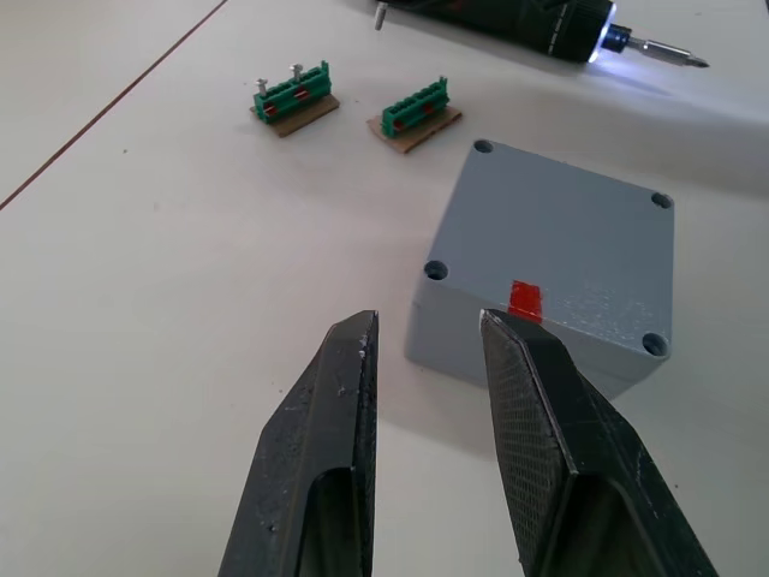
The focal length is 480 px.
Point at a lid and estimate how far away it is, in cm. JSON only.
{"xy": [564, 228], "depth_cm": 15.7}
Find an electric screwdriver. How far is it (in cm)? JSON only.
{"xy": [517, 25], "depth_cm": 30.5}
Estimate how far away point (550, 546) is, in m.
0.064
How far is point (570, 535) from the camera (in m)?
0.063
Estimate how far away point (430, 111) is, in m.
0.261
